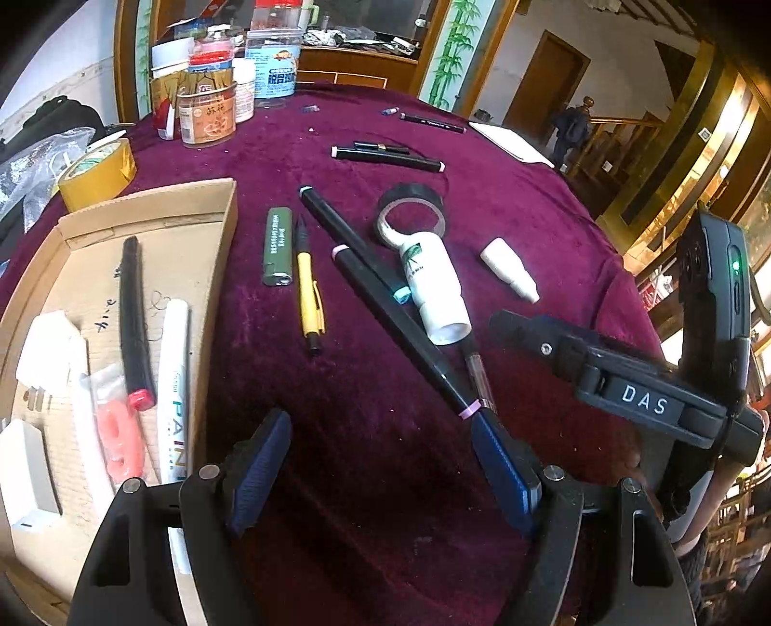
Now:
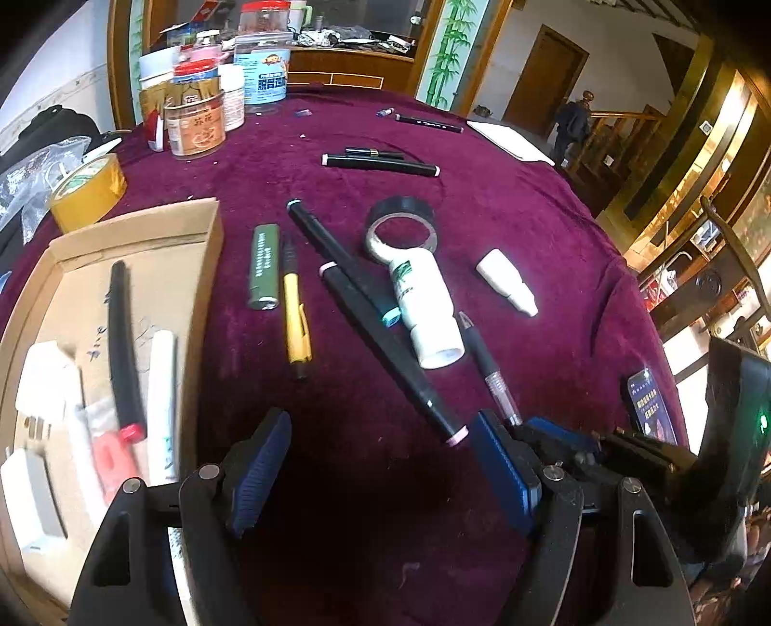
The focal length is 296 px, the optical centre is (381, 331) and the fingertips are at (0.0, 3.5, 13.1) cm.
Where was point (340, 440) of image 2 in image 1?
[350, 412]
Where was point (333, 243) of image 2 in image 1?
[344, 227]
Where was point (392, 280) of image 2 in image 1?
[402, 261]
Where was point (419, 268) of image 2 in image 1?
[429, 250]
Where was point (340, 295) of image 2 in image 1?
[353, 274]
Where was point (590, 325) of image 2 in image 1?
[589, 315]
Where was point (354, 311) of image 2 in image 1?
[366, 288]
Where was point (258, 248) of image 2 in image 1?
[272, 228]
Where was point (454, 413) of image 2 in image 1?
[465, 387]
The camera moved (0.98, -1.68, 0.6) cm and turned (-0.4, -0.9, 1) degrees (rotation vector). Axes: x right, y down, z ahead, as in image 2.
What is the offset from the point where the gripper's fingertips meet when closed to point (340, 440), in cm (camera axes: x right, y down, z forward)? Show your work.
Match in image 1: (350, 412)
Lens distortion: too large to triangulate
Estimated depth ≈ 15.4 cm
Right of the camera ≈ -2.2 cm
Down from the camera ≈ 6.0 cm
Offset = (right, down, depth) − fingertips = (-2.2, 6.0, 15.4) − (0.0, 3.5, 13.1) = (-2.2, 2.5, 2.3) cm
Would closing now pinch that exact spot? no
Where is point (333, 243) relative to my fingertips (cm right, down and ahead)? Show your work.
Match in image 1: (344, 227)
Lens distortion: too large to triangulate
Estimated depth ≈ 21.6 cm
Right of the camera ≈ -3.6 cm
Down from the camera ≈ -6.7 cm
Offset = (right, down, depth) − fingertips = (-3.6, -6.7, 21.6) − (0.0, 3.5, 13.1) = (-3.6, -10.2, 8.5) cm
Would closing now pinch that exact spot? no
